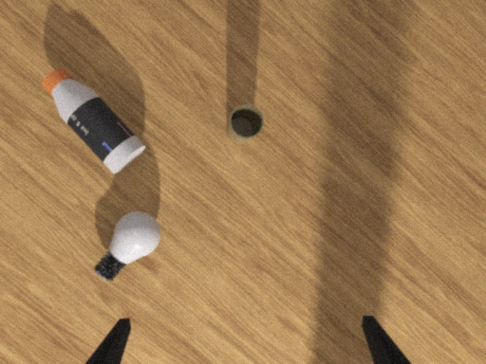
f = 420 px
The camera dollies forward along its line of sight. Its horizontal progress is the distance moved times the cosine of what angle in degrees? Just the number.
83
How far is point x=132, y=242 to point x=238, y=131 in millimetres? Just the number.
174
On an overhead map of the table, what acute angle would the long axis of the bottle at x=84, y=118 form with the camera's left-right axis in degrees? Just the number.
48
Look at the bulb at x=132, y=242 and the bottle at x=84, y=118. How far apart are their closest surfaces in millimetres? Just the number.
46
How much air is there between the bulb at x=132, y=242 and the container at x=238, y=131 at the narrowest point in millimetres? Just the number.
123
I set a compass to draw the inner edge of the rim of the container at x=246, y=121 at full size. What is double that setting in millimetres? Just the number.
33
